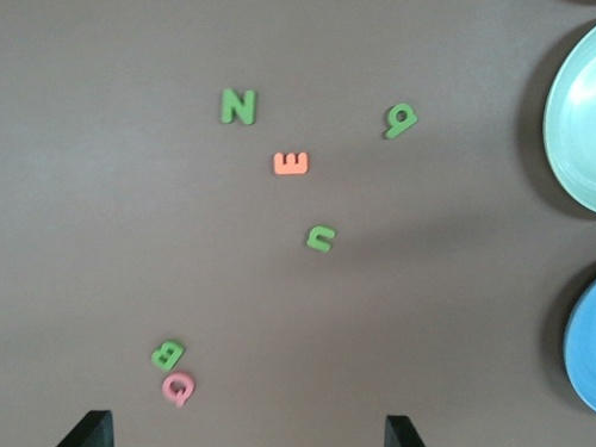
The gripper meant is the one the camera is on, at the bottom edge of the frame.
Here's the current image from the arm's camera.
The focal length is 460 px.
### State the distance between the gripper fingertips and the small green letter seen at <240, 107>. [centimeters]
34.8cm.

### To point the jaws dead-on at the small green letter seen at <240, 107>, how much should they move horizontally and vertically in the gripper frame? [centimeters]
Left 2.7cm, up 18.5cm.

